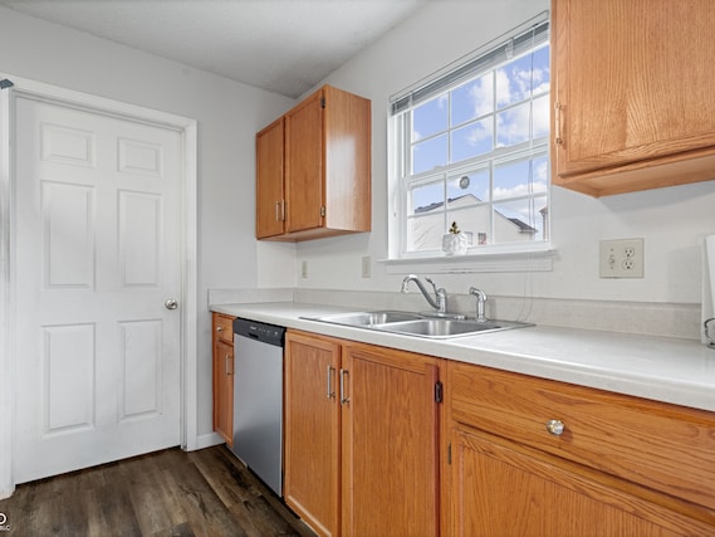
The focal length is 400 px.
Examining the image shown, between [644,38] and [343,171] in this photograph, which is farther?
[343,171]

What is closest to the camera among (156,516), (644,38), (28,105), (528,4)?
(644,38)

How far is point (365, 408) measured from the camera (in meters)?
1.40

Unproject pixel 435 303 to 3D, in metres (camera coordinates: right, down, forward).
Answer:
(0.37, 0.17, 1.92)

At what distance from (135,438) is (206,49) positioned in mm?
2444

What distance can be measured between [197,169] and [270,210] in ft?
1.80

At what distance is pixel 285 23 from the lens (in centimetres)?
226

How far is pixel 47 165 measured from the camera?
232 centimetres

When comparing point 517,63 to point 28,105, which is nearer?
point 517,63

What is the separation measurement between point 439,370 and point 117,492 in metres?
1.97

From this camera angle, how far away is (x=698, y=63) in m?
0.92

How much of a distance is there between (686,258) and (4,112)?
10.1 feet

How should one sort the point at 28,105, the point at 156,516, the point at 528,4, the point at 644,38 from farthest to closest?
the point at 28,105
the point at 156,516
the point at 528,4
the point at 644,38

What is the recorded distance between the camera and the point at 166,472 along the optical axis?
2.36m

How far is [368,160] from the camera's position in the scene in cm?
244

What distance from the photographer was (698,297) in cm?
115

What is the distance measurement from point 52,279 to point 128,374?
2.28 ft

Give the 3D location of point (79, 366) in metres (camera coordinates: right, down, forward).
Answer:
(-1.60, 0.57, 2.41)

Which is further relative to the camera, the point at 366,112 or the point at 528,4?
the point at 366,112

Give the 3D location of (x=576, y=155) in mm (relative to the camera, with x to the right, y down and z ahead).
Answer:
(641, -331, 1161)

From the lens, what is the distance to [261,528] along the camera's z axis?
1798mm

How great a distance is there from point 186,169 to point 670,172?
2.61m

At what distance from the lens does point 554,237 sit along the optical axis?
1521mm
